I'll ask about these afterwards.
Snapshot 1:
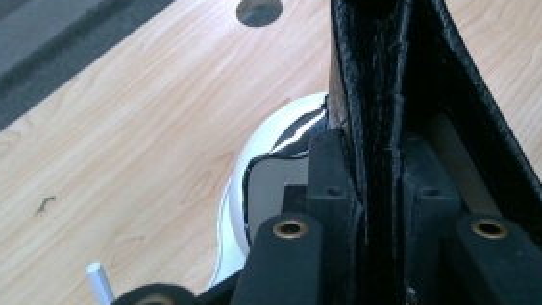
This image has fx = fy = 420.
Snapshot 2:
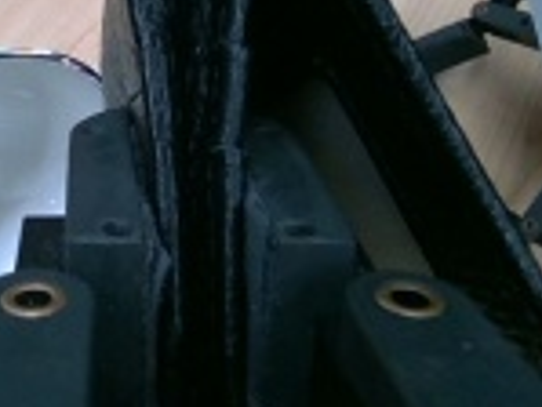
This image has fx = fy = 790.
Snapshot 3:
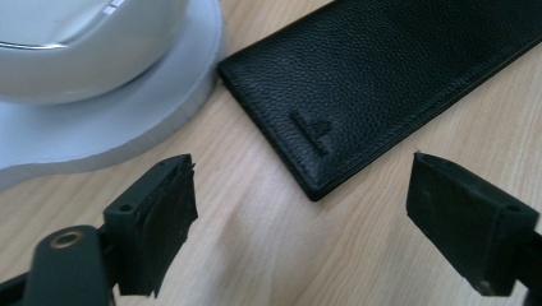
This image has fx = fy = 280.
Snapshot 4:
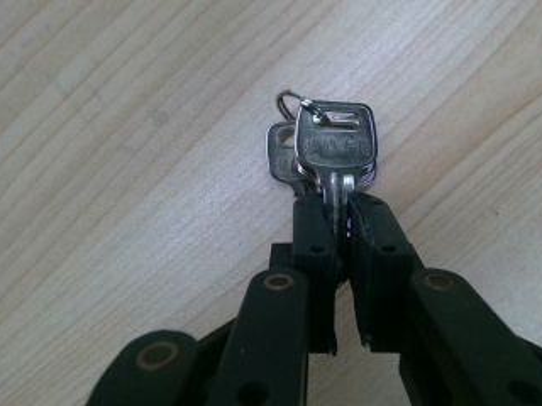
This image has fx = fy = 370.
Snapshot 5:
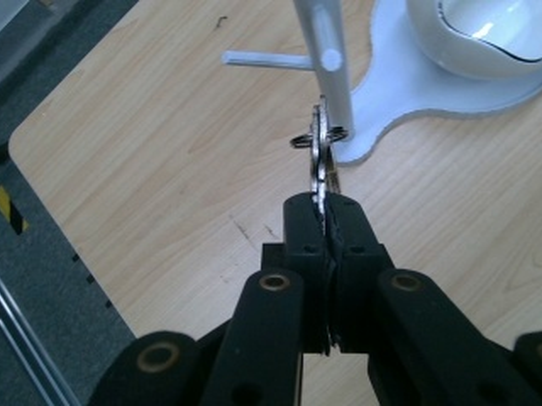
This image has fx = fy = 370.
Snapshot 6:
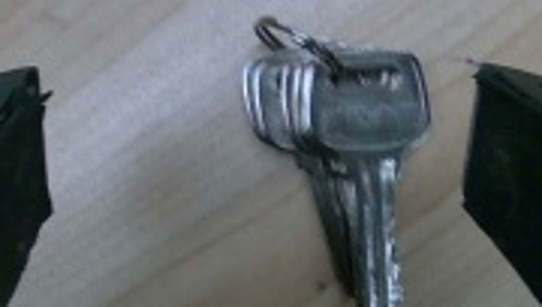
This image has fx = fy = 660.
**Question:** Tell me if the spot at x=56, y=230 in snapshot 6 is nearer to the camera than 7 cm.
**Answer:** no

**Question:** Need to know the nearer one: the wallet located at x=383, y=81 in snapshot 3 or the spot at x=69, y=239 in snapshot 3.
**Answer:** the spot at x=69, y=239 in snapshot 3

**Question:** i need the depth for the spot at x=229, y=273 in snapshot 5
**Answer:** 34.6 cm

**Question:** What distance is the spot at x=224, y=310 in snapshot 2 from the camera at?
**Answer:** 8.6 cm

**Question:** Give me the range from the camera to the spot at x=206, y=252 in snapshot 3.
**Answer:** 13.3 cm

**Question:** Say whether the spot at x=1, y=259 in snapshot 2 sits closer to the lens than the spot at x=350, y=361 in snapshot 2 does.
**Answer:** no

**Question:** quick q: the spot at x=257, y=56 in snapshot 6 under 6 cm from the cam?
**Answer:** no

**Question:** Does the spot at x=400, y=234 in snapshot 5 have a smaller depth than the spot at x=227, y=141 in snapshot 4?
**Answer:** no

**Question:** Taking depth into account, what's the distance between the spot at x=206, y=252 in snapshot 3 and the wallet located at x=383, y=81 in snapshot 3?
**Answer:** 12.4 cm

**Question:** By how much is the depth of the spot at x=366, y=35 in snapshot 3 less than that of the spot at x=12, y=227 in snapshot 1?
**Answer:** 21.9 cm

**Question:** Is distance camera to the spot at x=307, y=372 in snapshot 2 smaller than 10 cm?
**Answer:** yes

